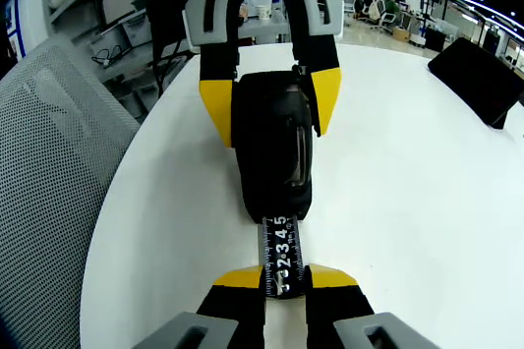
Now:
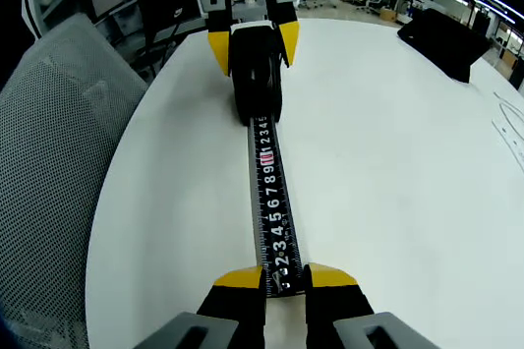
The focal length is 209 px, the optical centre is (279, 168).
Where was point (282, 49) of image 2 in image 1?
[313, 109]
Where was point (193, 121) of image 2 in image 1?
[187, 195]
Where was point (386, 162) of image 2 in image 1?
[428, 269]
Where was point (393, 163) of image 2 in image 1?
[435, 269]
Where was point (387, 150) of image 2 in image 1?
[430, 251]
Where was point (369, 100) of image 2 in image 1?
[411, 172]
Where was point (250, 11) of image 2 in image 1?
[263, 29]
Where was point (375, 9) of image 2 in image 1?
[388, 28]
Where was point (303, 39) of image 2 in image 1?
hidden
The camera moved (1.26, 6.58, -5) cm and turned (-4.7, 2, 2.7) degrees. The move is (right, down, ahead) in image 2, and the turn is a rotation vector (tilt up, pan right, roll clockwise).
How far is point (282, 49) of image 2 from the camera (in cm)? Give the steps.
In image 1: (313, 109)
Lens distortion: too large to triangulate
Depth ≈ 18.2 cm
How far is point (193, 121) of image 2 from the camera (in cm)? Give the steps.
In image 1: (187, 195)
Lens distortion: too large to triangulate
Depth ≈ 21.3 cm
